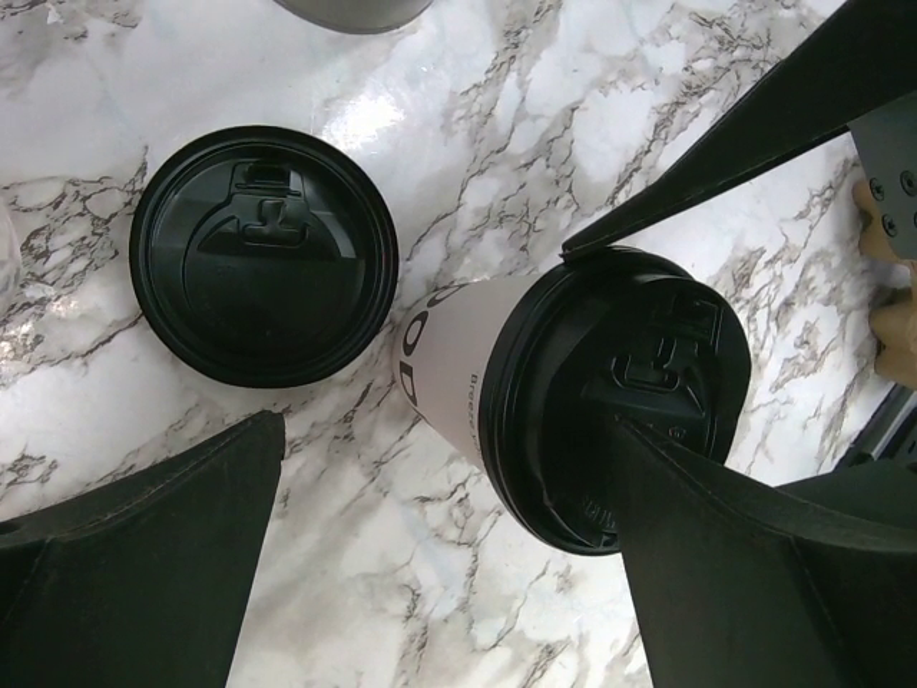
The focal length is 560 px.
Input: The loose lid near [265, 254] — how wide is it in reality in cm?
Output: 9.2
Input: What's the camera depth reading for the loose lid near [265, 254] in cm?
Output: 20.8
